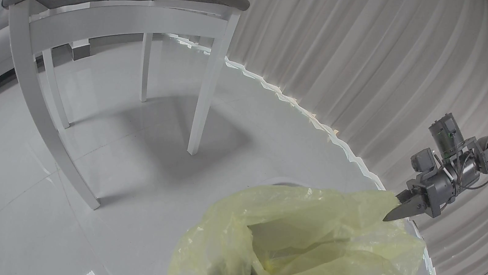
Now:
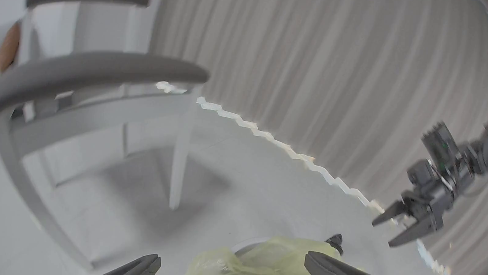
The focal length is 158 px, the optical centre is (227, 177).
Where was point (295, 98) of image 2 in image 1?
[327, 66]
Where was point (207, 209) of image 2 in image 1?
[226, 159]
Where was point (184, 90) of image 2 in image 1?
[221, 15]
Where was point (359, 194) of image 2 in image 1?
[377, 180]
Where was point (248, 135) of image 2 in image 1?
[272, 98]
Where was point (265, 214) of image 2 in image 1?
[285, 174]
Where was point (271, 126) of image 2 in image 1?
[297, 92]
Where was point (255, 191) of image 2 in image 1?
[276, 151]
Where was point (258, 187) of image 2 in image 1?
[279, 147]
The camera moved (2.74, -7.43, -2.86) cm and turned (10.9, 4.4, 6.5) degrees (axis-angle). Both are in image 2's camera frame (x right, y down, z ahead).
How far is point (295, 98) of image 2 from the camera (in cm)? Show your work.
Match in image 1: (327, 66)
Lens distortion: too large to triangulate
Depth by eye ≈ 109.4 cm
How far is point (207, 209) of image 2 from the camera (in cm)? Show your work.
Match in image 1: (226, 159)
Lens distortion: small
Corrected for the turn = (226, 159) rotated by (-10.9, -4.4, -6.5) degrees = (214, 190)
Parallax in y = 190 - 209 = -19 px
Pixels from centre = 190 - 177 = 13 px
Depth = (focal length * move down - pixels from centre * move ahead) / parallax = (158 * (-7.43) - 13 * (-2.86)) / (-19) = (-1173.94 - (-37.18)) / (-19) = -1136.76 / (-19) = 59.8 cm
